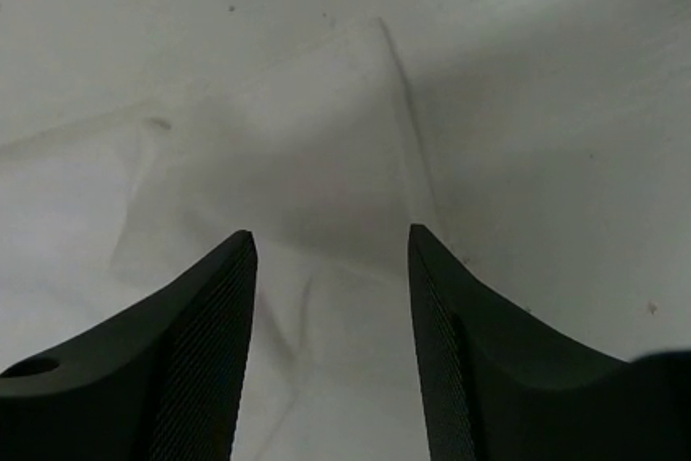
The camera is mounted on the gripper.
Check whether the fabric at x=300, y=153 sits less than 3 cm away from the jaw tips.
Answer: No
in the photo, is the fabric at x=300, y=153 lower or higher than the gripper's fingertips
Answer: Higher
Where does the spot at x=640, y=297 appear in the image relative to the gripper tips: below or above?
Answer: Below
